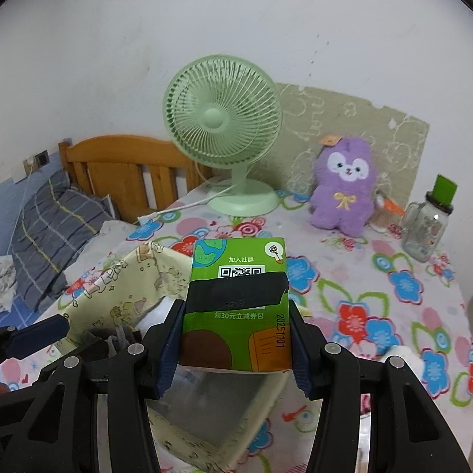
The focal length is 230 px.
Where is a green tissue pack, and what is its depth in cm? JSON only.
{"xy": [236, 325], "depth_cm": 9.7}
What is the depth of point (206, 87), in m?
0.290
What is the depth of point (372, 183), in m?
0.396
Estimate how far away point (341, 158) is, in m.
0.404
